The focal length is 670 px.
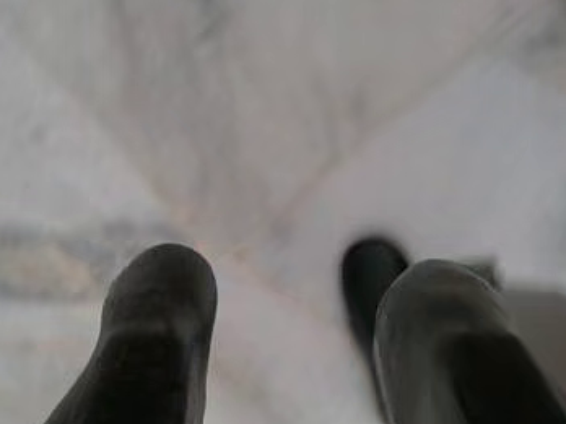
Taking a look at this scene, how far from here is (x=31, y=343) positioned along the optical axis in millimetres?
650

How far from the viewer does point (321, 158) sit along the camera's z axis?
62.3cm

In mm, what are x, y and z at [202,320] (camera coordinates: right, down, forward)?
(-11, 15, 88)

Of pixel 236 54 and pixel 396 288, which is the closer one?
pixel 396 288

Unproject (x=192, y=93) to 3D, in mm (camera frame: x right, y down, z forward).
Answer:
(-85, -110, 631)

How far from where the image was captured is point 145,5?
0.634 m

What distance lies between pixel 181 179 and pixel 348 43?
0.199 m

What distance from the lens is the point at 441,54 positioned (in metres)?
0.615

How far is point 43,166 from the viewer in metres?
0.643

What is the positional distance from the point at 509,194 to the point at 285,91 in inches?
8.82

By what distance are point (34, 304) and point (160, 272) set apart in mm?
608

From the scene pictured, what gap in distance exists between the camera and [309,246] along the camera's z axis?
2.050ft

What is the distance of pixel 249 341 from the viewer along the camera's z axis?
63.1 cm

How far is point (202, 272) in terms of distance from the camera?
0.100m

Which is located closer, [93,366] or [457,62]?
[93,366]

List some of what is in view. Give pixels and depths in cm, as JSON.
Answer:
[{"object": "marble floor", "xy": [132, 73], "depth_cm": 63.5}]

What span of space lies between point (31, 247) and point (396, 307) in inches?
24.14

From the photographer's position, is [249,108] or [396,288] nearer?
[396,288]
